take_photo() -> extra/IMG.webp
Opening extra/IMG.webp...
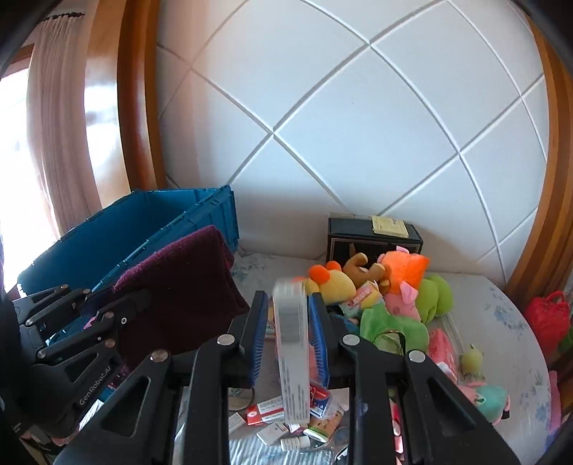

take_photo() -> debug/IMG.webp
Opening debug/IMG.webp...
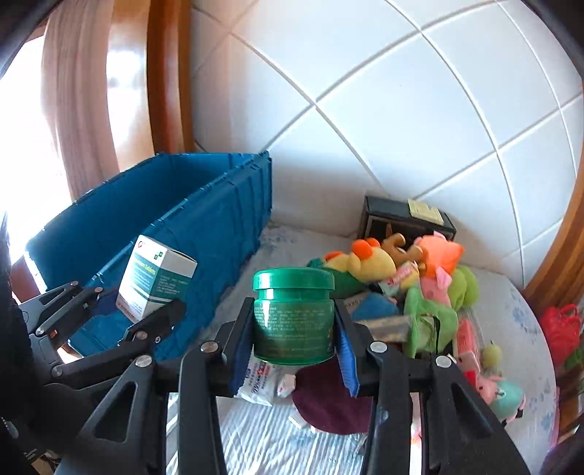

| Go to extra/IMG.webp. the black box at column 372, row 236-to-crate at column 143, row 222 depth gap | 12.0 centimetres. |
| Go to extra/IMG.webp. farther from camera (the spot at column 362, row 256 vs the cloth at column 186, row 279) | The spot at column 362, row 256. |
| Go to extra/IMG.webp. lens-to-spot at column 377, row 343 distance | 36.4 centimetres. |
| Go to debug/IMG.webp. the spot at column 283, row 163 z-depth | 71.8 centimetres. |
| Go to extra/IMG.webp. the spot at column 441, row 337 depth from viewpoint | 37.1 centimetres. |
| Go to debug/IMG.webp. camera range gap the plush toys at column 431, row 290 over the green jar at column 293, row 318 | 33.7 centimetres. |
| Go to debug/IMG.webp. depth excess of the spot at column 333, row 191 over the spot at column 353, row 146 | 10.6 centimetres. |
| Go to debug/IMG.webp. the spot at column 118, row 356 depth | 8.0 centimetres. |
